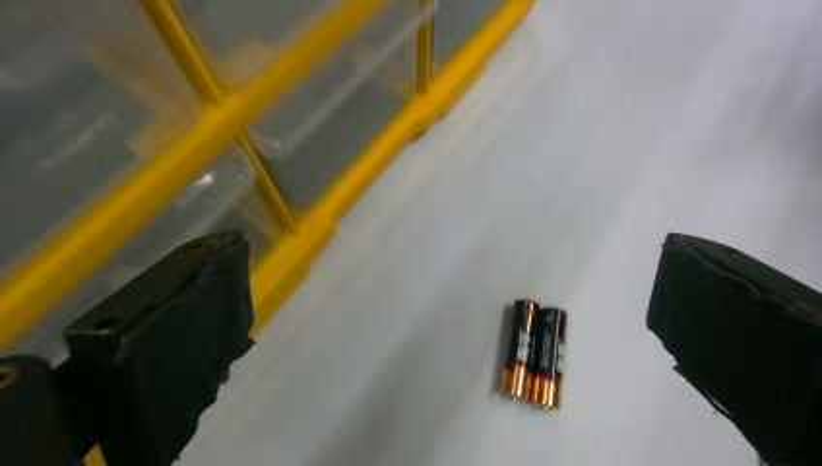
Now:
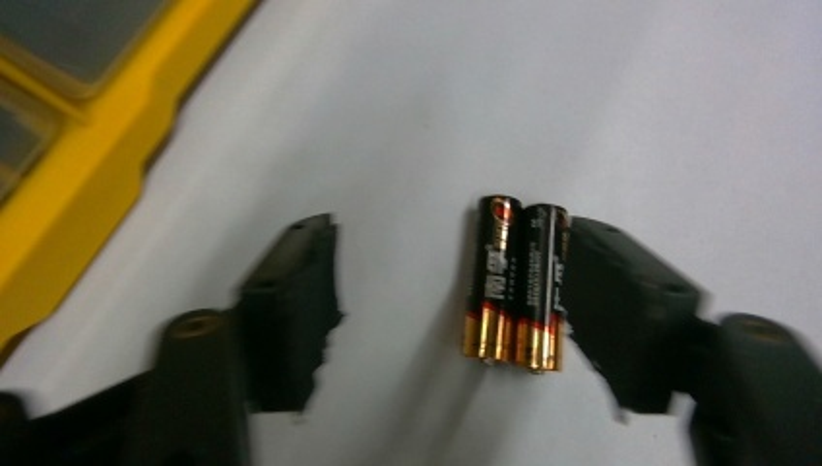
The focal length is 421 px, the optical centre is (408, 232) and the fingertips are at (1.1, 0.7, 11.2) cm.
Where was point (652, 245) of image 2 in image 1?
[619, 339]
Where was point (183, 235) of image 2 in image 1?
[330, 304]
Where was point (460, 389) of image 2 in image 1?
[497, 415]
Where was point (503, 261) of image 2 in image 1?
[528, 338]
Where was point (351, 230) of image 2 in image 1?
[434, 311]
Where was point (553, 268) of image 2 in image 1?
[557, 346]
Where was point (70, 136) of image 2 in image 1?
[286, 241]
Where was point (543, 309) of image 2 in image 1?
[550, 370]
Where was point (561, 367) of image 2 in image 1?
[559, 406]
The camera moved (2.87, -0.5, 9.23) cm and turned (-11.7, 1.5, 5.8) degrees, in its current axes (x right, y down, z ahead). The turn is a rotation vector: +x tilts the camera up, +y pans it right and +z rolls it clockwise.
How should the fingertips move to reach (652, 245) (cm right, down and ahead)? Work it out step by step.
Same point in image 1: (619, 339)
Lens distortion: small
Corrected for the turn = (619, 339) rotated by (11.7, -1.5, -5.8) degrees = (605, 230)
Shift in x = 605 - 652 = -47 px
Pixels from centre = 605 - 408 = 197 px
Depth = (focal length * move right - pixels from centre * move ahead) / shift = (421 * 2.87 - 197 * 9.23) / (-47) = (1208.27 - 1818.31) / (-47) = -610.04 / (-47) = 13.0 cm
Right of the camera = (x - centre x) * depth / focal length = (652 - 408) * 13.0 / 421 = 7.5 cm
Down from the camera = (y - centre y) * depth / focal length = (245 - 232) * 13.0 / 421 = 0.4 cm
From the fingertips = (right, down, depth) - fingertips = (7.5, 0.4, 13.0) - (1.1, 0.7, 11.2) = (6.4, -0.3, 1.8) cm
Between the fingers? no
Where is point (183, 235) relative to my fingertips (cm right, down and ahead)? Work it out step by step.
Same point in image 1: (330, 304)
Lens distortion: small
Corrected for the turn = (330, 304) rotated by (11.7, -1.5, -5.8) degrees = (323, 226)
Shift in x = 323 - 183 = 140 px
Pixels from centre = 323 - 408 = -85 px
Depth = (focal length * move right - pixels from centre * move ahead) / shift = (421 * 2.87 - (-85) * 9.23) / 140 = (1208.27 - (-784.55)) / 140 = 1992.82 / 140 = 14.2 cm
Right of the camera = (x - centre x) * depth / focal length = (183 - 408) * 14.2 / 421 = -7.6 cm
Down from the camera = (y - centre y) * depth / focal length = (235 - 232) * 14.2 / 421 = 0.1 cm
From the fingertips = (right, down, depth) - fingertips = (-7.6, 0.1, 14.2) - (1.1, 0.7, 11.2) = (-8.7, -0.6, 3.0) cm
Between the fingers? no
